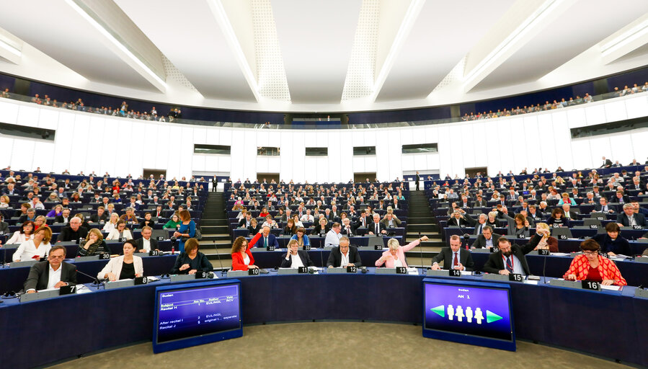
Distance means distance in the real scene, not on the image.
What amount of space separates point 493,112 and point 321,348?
67.8ft

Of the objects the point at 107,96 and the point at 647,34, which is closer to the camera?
the point at 647,34

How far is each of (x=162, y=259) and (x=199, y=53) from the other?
40.0ft

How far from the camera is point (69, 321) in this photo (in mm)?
3217

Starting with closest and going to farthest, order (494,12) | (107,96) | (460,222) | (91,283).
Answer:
(91,283)
(460,222)
(494,12)
(107,96)

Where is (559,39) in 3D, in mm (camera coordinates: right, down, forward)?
(10542, -6464, 13406)

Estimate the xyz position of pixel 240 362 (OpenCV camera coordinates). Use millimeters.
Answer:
(-908, 1937, 3254)

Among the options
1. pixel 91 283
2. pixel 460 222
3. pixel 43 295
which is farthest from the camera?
pixel 460 222

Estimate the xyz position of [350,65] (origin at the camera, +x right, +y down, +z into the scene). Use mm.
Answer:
(1684, -7485, 18922)

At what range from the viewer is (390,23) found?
45.6 ft

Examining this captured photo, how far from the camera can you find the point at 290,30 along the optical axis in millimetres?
12734

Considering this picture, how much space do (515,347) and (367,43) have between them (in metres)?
17.1

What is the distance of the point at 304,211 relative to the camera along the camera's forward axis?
36.2 feet

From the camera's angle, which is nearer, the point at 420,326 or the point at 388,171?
the point at 420,326

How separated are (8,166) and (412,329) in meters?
21.4

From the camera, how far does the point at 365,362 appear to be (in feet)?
10.6

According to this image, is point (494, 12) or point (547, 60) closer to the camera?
point (494, 12)

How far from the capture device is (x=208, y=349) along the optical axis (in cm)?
359

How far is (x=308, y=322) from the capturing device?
14.4 feet

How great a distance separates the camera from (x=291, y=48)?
14172mm

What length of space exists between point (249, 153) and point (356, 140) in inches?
303

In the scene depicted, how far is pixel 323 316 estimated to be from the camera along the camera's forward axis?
4.42m

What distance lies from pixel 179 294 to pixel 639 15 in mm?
18161
